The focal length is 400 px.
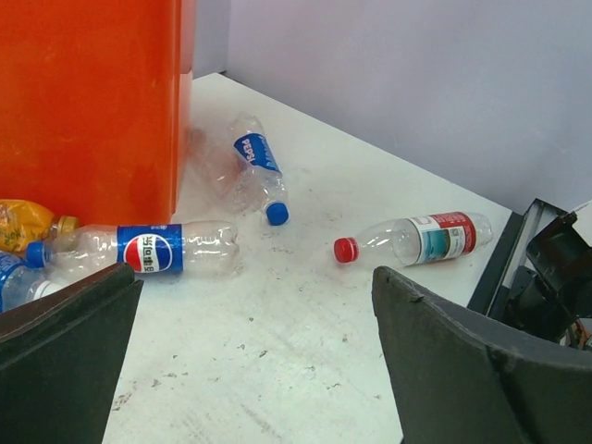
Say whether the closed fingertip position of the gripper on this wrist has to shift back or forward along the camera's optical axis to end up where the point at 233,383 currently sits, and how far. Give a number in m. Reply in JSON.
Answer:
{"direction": "forward", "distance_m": 0.244}

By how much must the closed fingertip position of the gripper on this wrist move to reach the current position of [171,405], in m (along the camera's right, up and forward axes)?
(-0.101, -0.154, 0.217)

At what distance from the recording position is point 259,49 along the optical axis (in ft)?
2.979

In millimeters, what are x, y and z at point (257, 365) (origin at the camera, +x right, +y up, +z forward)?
(-40, -150, 412)

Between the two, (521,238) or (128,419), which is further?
(521,238)

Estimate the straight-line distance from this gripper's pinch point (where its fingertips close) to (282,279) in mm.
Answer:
361

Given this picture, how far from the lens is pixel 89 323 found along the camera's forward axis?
0.342 ft

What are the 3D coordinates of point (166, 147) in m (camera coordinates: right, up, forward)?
(-0.147, 0.085, 0.446)

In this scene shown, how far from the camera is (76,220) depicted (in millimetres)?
470

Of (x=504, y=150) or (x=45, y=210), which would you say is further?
(x=504, y=150)

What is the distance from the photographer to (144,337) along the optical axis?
0.410 metres

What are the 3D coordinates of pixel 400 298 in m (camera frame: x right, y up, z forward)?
(0.030, -0.022, 0.119)

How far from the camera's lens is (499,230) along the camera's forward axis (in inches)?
26.31

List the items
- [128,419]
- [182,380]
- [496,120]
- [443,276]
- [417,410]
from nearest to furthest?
[417,410] → [128,419] → [182,380] → [443,276] → [496,120]

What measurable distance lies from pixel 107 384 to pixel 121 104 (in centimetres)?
33.9

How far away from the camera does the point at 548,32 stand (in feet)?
2.042

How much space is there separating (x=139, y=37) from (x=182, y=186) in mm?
284

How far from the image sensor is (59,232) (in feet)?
1.469

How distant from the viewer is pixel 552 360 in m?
0.067

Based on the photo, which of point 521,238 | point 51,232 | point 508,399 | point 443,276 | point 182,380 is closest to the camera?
point 508,399

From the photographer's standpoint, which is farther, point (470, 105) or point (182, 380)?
point (470, 105)

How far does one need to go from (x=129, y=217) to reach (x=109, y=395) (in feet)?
1.355

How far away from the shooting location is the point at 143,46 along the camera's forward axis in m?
0.352

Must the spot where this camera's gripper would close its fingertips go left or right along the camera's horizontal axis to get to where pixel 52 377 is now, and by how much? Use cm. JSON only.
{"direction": "left", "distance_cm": 3.9}

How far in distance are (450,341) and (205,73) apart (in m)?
0.957

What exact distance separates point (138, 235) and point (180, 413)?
193mm

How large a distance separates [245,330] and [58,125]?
0.968ft
